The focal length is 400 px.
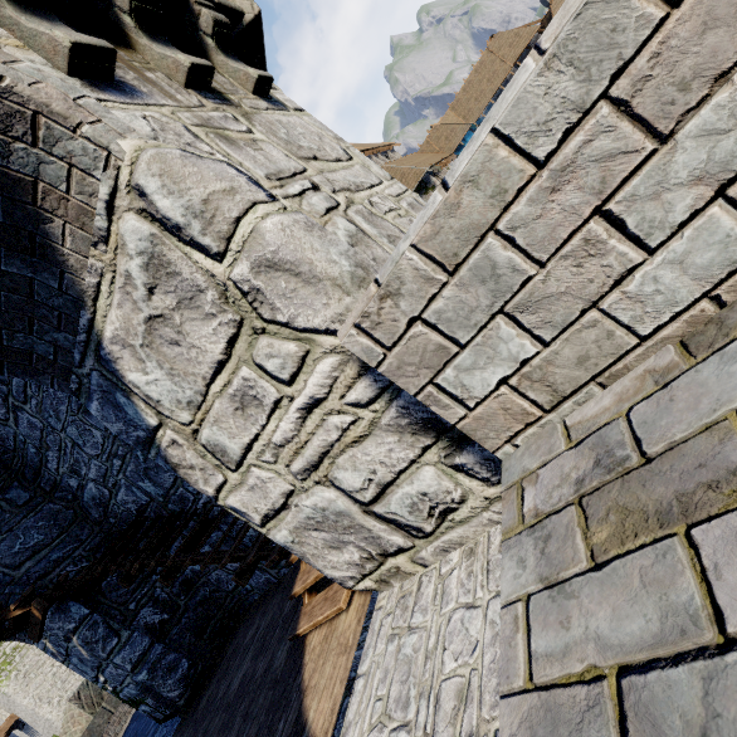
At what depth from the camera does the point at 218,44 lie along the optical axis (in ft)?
12.4

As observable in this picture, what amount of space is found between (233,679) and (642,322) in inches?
260

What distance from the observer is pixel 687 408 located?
1.25 m

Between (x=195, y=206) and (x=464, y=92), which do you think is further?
(x=464, y=92)

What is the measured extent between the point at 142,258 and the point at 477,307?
6.08 ft

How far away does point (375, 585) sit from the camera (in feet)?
10.7

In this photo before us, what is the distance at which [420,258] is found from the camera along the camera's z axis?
1618 millimetres

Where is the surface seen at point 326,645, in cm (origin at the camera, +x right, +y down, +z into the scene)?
(-38, 246, 361)

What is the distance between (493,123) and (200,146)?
2.00 metres

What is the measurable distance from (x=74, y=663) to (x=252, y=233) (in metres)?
9.51

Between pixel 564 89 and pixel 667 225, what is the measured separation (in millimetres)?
553

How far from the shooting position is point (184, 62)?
2944 mm

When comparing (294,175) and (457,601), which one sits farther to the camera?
(294,175)

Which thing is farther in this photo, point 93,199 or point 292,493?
point 292,493

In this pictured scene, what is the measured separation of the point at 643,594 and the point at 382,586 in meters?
2.58

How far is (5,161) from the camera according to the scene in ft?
6.57

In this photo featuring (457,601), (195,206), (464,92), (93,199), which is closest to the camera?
(195,206)

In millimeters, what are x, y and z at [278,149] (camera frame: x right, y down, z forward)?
(-736, -1789, 3244)

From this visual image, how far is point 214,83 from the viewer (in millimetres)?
3475

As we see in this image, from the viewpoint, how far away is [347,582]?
11.0 ft

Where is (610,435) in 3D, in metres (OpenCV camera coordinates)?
(0.88, 0.24, 1.47)

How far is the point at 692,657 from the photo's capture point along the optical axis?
86cm

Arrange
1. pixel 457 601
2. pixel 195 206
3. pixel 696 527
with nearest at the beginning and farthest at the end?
pixel 696 527 < pixel 195 206 < pixel 457 601
